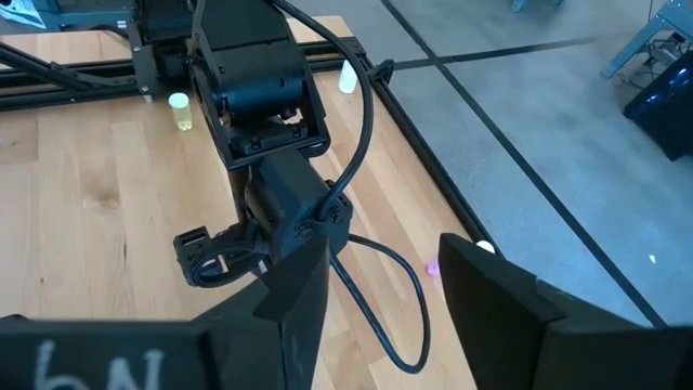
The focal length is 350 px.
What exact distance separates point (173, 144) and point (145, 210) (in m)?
0.12

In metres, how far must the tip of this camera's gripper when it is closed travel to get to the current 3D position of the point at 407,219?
0.47

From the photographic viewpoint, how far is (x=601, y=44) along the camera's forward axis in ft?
9.99

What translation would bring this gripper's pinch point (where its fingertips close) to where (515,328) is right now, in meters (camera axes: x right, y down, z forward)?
(0.022, 0.007, -0.044)

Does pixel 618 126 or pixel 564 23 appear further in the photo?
pixel 564 23

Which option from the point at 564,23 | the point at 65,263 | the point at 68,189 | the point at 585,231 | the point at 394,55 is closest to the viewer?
the point at 65,263

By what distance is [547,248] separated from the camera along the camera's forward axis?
1668 millimetres

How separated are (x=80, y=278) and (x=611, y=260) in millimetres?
2106

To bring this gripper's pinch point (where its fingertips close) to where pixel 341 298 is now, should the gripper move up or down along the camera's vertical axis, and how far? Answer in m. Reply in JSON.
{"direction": "down", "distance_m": 0.127}

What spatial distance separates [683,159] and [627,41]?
150.0 cm

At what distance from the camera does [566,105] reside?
7.862 ft

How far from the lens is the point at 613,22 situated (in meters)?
3.38

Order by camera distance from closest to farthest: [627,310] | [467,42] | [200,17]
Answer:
[200,17] → [627,310] → [467,42]

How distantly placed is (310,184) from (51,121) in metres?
0.54

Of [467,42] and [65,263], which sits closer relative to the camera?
[65,263]

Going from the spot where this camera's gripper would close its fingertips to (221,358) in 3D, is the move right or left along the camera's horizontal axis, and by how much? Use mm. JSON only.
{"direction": "left", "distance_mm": 25}

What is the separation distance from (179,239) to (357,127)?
412mm

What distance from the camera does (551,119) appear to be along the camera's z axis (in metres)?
2.27

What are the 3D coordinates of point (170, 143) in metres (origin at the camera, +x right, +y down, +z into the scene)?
(-0.282, -0.077, 0.557)

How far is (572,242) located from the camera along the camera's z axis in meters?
1.73

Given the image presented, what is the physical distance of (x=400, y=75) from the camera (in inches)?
87.32

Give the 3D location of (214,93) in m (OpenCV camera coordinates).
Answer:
(-0.085, -0.064, 0.226)

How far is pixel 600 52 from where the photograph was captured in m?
2.96

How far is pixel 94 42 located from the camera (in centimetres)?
64.9

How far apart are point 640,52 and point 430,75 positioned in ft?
6.11

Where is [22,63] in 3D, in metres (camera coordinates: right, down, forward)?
(-0.462, -0.182, 0.489)

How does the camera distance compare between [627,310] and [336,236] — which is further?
[627,310]
